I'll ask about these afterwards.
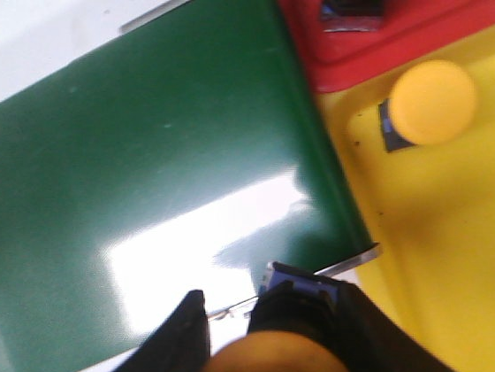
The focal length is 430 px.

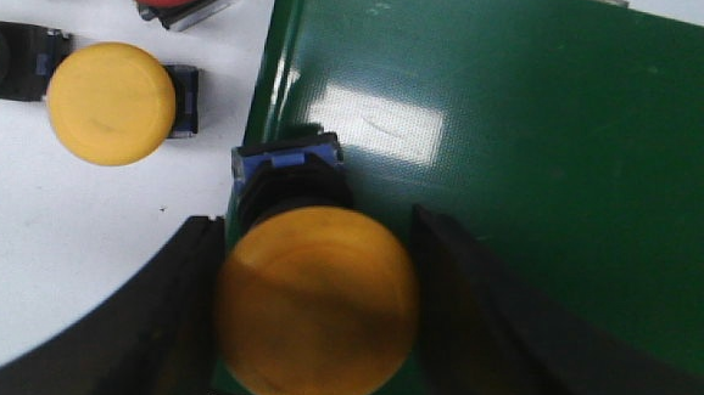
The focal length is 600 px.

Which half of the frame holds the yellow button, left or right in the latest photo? left
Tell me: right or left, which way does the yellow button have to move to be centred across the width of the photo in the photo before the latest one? left
